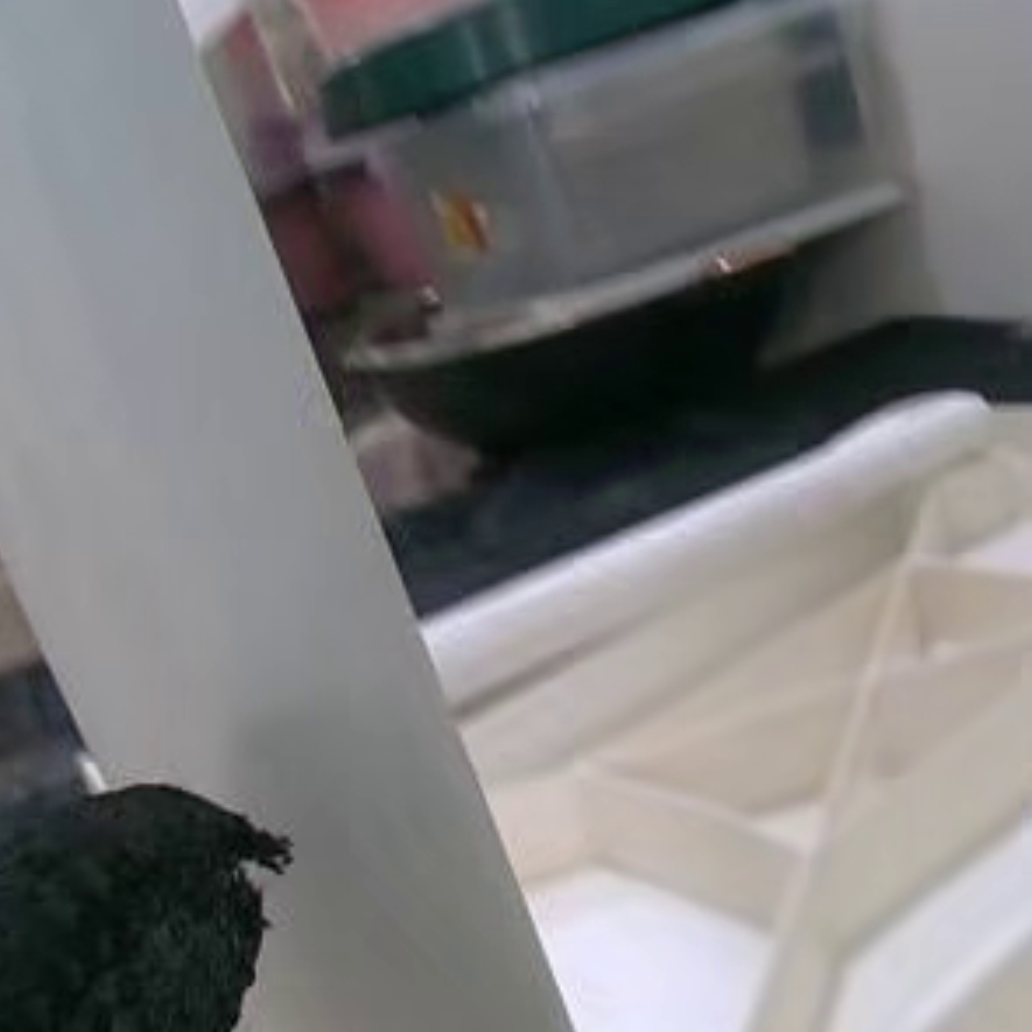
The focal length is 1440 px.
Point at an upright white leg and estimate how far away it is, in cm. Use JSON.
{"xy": [208, 655], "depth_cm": 11.7}
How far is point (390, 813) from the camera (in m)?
0.12
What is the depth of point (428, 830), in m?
0.12
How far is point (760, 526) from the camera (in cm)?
53.9
